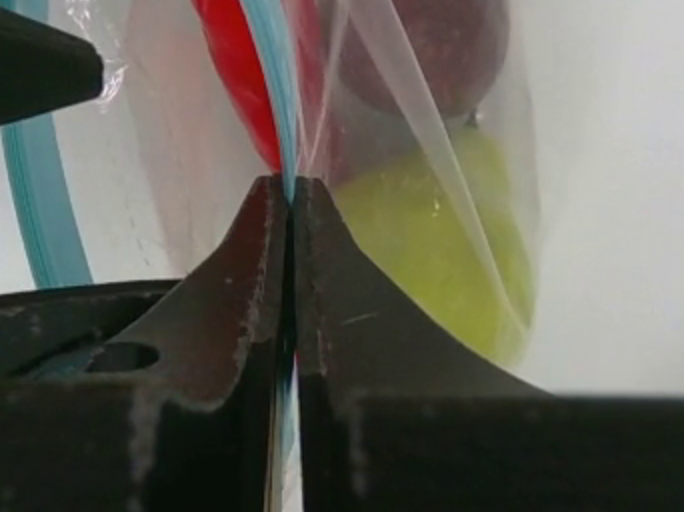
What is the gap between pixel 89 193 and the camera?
0.297m

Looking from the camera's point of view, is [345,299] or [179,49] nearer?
[345,299]

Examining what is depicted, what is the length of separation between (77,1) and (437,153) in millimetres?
153

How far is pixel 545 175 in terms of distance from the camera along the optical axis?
0.979 ft

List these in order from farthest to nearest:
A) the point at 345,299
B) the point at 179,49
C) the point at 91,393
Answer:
the point at 179,49 → the point at 345,299 → the point at 91,393

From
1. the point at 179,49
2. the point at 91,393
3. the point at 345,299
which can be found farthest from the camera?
the point at 179,49

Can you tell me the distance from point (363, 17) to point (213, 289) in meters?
0.209

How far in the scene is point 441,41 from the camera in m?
0.290

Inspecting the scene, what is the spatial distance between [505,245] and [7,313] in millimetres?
226

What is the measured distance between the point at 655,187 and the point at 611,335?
2.42 inches

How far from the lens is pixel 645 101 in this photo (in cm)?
29.8

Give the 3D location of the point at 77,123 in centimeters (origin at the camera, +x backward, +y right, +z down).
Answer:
(-29.0, -10.4, -5.3)

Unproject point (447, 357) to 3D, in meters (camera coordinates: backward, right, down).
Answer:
(-0.078, 0.011, 0.010)

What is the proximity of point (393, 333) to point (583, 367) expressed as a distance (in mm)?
245

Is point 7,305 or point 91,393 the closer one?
point 91,393

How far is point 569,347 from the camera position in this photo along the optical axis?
30.7 centimetres

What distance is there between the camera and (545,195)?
29.9cm

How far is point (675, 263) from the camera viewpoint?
0.306 meters

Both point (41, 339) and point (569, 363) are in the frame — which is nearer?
point (41, 339)

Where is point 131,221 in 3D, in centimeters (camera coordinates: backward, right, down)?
(-30.5, -8.6, -1.5)

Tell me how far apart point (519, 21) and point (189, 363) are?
25.4 centimetres

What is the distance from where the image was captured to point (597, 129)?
0.298 m

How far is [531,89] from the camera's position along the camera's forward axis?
294 mm
